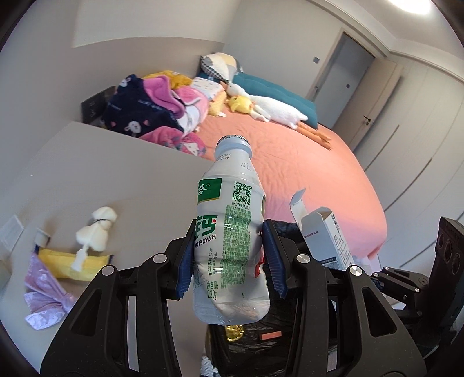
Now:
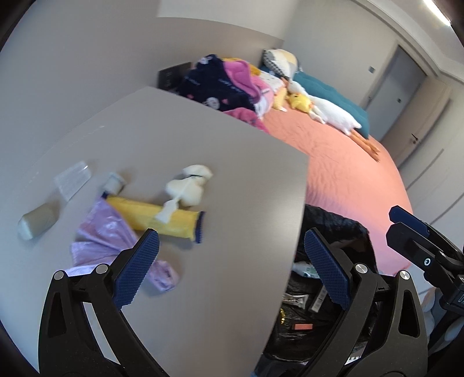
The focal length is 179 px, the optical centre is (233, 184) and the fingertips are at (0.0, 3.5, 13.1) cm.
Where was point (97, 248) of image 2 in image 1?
[40, 297]
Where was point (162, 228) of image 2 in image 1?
[79, 276]
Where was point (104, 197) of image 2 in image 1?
[36, 252]
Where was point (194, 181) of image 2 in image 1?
[100, 226]
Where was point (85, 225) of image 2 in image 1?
[28, 278]
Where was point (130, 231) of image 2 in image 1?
[55, 281]
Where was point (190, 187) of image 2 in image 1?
[96, 233]
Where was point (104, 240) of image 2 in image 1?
[42, 290]
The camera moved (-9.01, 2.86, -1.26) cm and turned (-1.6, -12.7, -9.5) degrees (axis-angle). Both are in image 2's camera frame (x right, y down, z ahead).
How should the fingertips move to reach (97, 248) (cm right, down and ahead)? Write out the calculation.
Same point in image 1: (40, 297)
Lens distortion: too large to triangulate
Depth ≈ 15.8 cm
Right of the camera ≈ -16.3 cm
Down from the camera ≈ 7.7 cm
From the fingertips = (right, down, depth) - fingertips = (-16.3, 7.7, 15.8) - (0.0, 3.5, 13.1) = (-16.3, 4.2, 2.7) cm
Would the fingertips close on that exact spot? no
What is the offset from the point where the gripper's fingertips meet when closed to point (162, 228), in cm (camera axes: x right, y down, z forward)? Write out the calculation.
Same point in image 1: (79, 276)
Lens distortion: too large to triangulate
Depth ≈ 19.3 cm
Right of the camera ≈ -8.2 cm
Down from the camera ≈ 5.2 cm
From the fingertips = (right, down, depth) - fingertips = (-8.2, 5.2, 19.3) - (0.0, 3.5, 13.1) = (-8.2, 1.7, 6.2) cm
Would the fingertips close on that exact spot? no
